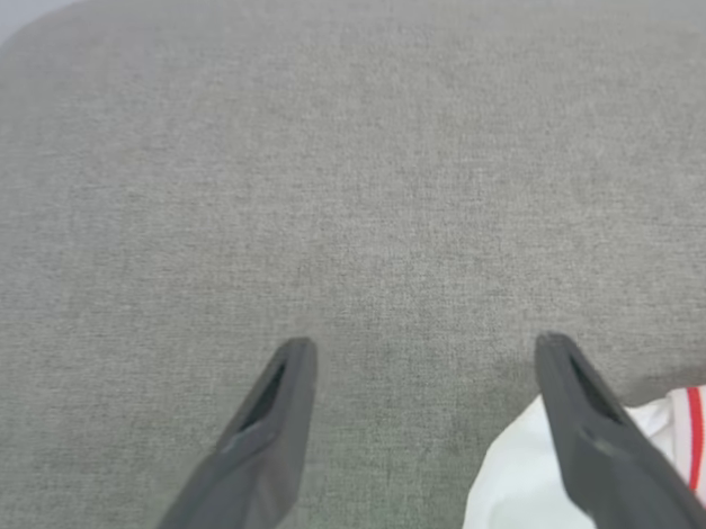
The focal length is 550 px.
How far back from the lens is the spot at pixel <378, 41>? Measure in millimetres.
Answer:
~313 millimeters.
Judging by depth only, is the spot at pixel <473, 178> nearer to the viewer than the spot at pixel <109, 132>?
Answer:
Yes.
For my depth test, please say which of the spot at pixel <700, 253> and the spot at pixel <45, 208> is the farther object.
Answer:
The spot at pixel <45, 208>.
